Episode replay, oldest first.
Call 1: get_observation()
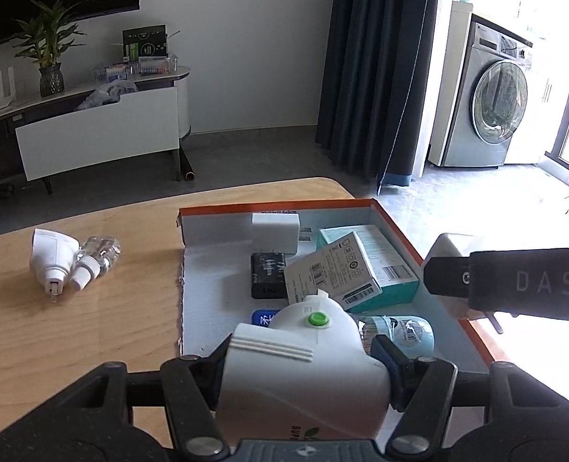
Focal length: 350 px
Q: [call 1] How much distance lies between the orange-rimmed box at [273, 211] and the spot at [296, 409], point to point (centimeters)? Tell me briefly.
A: roughly 30.1 centimetres
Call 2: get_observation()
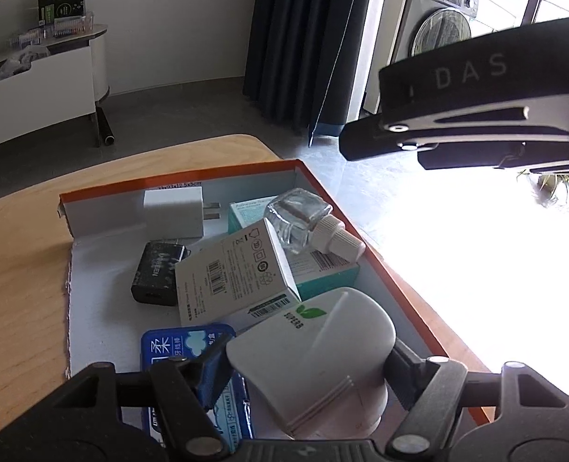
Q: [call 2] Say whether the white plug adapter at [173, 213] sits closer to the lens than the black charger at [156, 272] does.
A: no
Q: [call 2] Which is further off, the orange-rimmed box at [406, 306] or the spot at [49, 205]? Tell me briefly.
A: The spot at [49, 205] is more distant.
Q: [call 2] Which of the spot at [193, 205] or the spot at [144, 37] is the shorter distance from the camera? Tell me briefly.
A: I'd say the spot at [193, 205].
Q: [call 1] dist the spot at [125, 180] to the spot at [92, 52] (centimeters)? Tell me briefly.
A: Somewhere around 61.4 centimetres.
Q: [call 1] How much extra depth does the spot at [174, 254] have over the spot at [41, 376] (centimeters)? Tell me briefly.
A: by 14.6 centimetres
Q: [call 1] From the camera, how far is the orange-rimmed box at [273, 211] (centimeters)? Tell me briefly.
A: It's 38.8 centimetres away.
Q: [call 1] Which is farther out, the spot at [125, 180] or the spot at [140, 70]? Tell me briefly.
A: The spot at [125, 180], by depth.
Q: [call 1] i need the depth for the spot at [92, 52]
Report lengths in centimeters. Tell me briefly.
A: That's 123.8 centimetres.
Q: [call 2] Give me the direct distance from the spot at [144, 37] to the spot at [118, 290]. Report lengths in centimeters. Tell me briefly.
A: 149.9 centimetres
